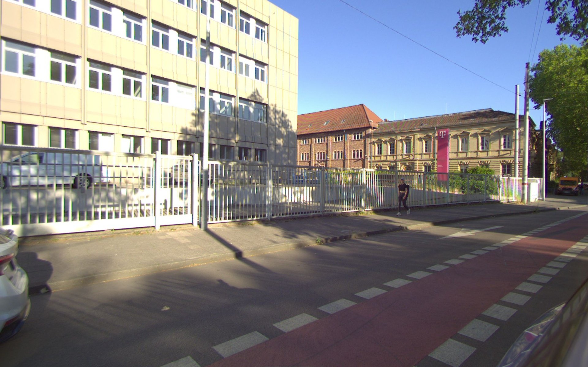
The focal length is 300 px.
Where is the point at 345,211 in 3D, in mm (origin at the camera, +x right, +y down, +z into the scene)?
(2294, 1256, 12632)

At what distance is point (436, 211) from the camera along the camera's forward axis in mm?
14615

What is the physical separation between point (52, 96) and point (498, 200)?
32302 millimetres

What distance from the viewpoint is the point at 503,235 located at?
888 cm

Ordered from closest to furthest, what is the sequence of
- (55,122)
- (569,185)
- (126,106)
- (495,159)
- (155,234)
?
(155,234) < (55,122) < (126,106) < (569,185) < (495,159)

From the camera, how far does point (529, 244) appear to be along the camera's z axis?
754 cm

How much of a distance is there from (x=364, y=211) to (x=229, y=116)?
2288cm

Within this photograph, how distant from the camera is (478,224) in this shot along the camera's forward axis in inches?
448

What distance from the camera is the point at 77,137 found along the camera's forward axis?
22.8 meters

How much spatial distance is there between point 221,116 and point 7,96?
649 inches

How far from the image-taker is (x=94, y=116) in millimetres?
23245

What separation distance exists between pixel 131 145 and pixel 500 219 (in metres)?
26.1

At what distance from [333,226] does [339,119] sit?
58.1 meters

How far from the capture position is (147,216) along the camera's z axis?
8134mm

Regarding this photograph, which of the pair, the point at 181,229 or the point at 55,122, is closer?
the point at 181,229

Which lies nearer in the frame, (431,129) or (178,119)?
(178,119)

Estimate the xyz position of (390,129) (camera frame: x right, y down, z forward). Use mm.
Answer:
(18226, -8770, 54942)

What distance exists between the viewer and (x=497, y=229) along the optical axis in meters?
10.3

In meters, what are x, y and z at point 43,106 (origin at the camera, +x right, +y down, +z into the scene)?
(-17.07, -4.92, 21.03)

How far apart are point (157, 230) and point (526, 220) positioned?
1434 centimetres

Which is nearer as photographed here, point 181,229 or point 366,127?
point 181,229

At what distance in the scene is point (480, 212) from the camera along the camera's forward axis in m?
14.9

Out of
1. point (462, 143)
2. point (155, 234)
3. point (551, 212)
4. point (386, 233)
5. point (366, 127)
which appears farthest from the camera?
point (366, 127)
